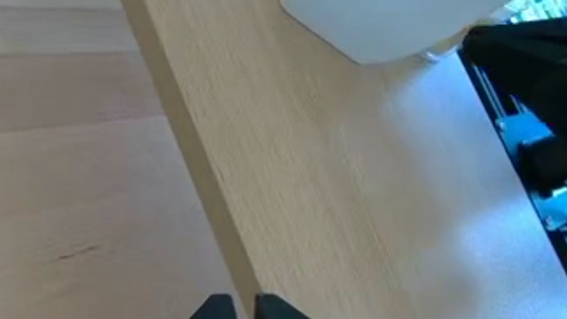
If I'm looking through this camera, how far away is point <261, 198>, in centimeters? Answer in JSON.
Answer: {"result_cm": 18.6}
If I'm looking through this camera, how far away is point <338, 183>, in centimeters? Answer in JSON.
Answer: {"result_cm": 21.6}
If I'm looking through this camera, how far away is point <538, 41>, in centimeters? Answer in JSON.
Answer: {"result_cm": 27.8}
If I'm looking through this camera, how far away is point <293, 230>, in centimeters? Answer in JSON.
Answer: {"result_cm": 18.9}
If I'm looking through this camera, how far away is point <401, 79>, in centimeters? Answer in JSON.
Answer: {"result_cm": 27.7}
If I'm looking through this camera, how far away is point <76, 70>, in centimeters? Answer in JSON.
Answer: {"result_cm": 33.7}
